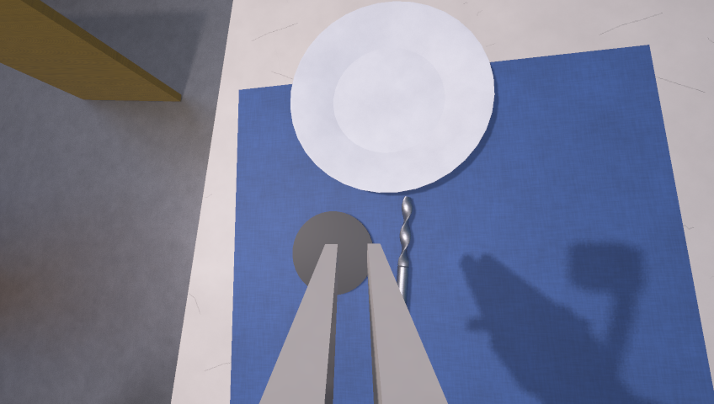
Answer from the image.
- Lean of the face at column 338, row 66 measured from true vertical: 70 degrees
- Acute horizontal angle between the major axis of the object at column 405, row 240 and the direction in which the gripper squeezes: 85 degrees
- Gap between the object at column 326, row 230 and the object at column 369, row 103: 3.1cm
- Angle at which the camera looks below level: 79 degrees
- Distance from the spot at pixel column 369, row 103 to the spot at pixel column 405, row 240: 15.7cm
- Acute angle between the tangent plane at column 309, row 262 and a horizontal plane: 0 degrees
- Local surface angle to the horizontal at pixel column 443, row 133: 20 degrees
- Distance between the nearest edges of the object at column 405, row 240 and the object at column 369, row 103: 0.8cm
